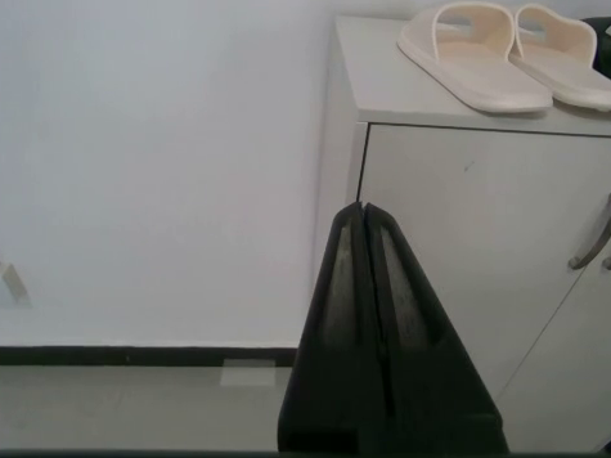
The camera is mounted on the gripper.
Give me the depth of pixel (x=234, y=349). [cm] 75.8 cm
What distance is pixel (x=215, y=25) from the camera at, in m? 0.437 m
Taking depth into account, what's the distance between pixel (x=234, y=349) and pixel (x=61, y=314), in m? 0.283 m
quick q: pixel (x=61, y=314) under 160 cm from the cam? yes
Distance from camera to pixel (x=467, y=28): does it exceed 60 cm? no
